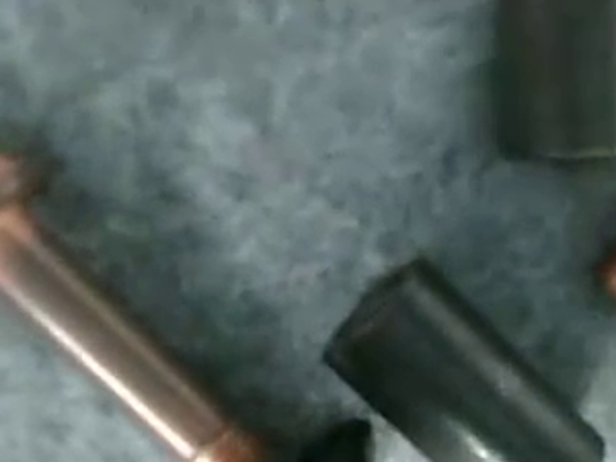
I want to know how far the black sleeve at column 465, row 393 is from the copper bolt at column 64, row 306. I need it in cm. 4.7
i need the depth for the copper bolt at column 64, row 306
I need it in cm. 11.1
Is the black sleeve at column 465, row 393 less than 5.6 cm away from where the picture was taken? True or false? false
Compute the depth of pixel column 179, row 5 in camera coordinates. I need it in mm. 116
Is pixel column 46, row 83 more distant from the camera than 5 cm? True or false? true
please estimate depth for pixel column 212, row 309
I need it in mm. 120
